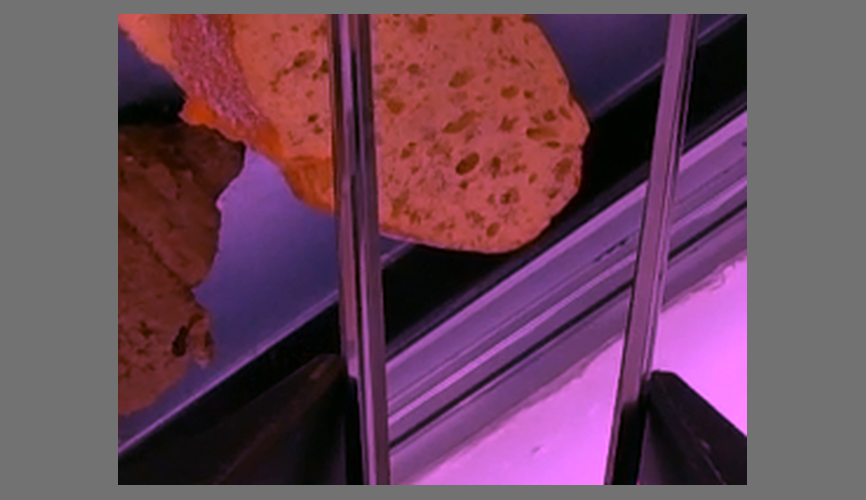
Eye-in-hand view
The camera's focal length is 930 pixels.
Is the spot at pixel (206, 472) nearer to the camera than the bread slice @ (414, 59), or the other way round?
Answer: I'd say the spot at pixel (206, 472).
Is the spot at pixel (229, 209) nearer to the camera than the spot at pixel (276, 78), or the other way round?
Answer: The spot at pixel (276, 78).
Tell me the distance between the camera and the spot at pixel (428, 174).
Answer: The depth is 0.238 metres.
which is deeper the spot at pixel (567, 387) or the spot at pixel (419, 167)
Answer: It would be the spot at pixel (567, 387).
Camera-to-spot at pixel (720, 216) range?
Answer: The depth is 0.333 metres.
